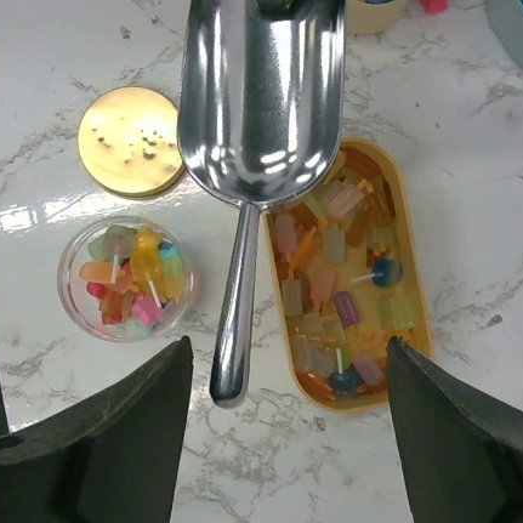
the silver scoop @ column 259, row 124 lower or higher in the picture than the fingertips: higher
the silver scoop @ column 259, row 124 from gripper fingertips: 8.4 cm
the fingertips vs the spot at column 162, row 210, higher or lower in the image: lower
